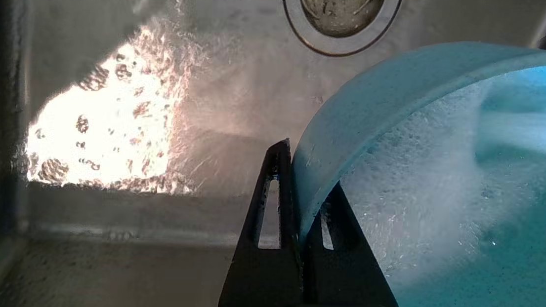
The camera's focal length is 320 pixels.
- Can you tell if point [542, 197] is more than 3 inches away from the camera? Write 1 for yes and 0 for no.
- 1
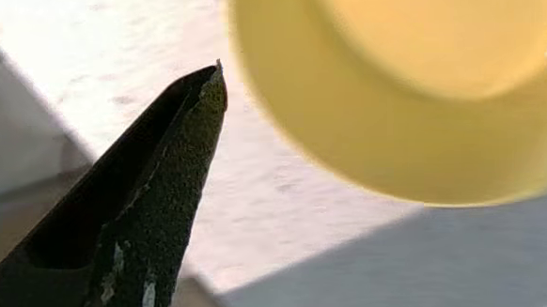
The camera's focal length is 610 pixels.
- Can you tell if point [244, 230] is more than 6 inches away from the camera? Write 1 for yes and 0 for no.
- 1
